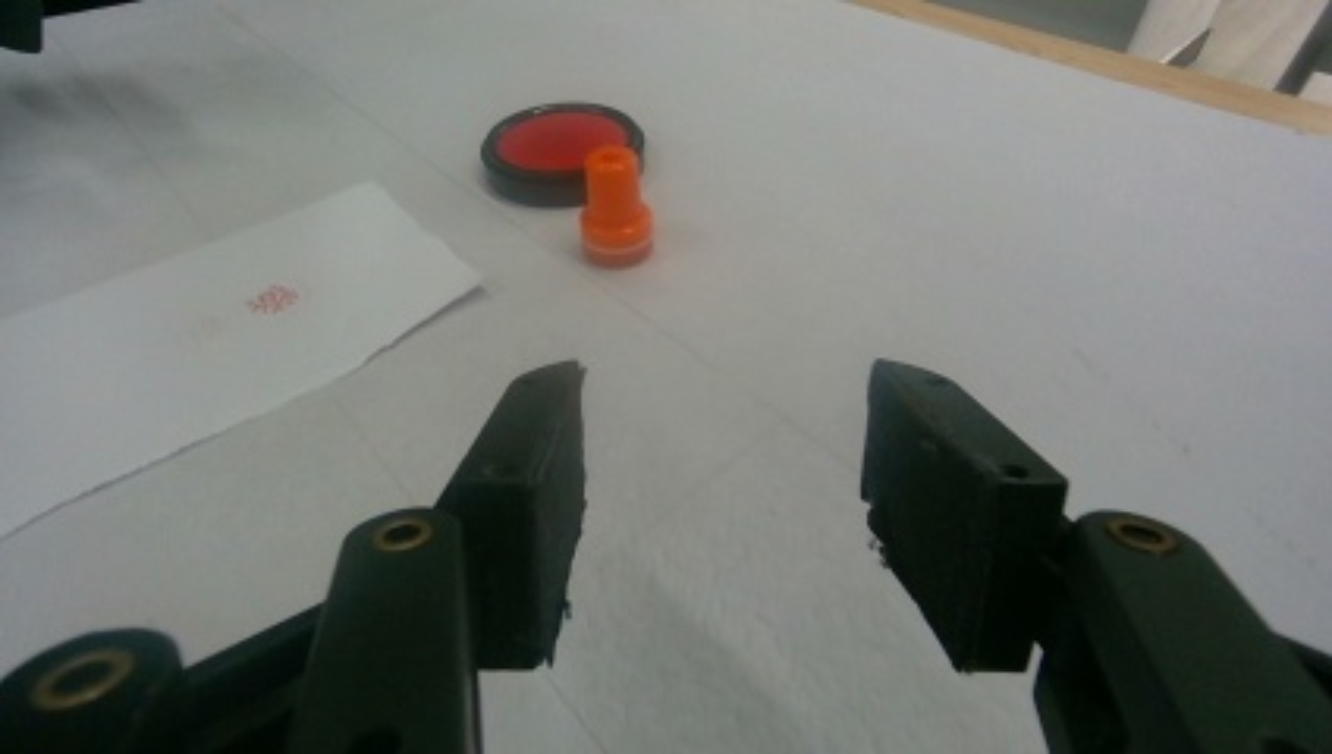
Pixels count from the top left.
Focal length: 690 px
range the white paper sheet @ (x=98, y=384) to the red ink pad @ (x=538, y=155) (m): 0.172
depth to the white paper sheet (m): 0.211
